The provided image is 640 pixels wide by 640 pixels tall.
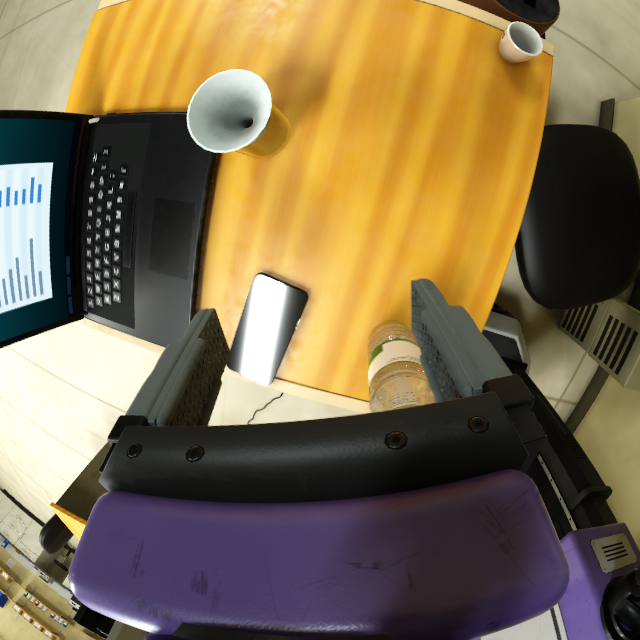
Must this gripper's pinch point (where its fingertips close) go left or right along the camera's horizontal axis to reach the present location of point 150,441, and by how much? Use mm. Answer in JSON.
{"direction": "left", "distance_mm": 39}

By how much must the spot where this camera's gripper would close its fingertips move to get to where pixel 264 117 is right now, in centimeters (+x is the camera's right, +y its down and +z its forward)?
(-4.4, -17.0, 7.2)

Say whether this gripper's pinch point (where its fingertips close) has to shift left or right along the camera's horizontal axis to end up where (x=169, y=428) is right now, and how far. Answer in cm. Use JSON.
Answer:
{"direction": "left", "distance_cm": 3.5}

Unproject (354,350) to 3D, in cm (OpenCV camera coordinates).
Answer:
(4.5, 4.0, 40.9)

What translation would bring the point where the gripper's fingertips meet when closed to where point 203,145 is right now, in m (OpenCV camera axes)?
(-0.098, -0.151, 0.079)

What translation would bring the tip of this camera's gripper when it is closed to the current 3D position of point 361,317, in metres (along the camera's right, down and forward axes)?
(0.054, -0.002, 0.237)

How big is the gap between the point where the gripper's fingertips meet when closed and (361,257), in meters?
0.228

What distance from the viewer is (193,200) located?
13.51 inches

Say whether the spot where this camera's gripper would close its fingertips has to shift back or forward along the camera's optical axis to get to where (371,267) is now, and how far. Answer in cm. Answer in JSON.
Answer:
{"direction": "forward", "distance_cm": 21.2}

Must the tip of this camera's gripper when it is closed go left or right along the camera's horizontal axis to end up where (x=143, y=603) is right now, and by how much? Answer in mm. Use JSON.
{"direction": "left", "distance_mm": 27}

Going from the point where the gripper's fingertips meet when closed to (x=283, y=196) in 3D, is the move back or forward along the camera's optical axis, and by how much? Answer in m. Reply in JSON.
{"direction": "forward", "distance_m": 0.193}

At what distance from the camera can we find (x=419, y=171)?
0.317 meters

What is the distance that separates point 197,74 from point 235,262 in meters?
0.260

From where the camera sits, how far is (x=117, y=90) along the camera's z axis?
0.304 metres

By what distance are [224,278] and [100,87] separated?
37.5 cm

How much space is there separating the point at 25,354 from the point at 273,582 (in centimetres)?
273.2

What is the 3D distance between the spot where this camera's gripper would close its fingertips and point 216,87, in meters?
0.236

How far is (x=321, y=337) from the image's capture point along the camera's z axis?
1.337 ft

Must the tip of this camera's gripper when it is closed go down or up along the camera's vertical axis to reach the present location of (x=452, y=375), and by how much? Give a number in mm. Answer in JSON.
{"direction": "down", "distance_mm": 18}

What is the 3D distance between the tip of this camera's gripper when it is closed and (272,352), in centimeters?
27.1
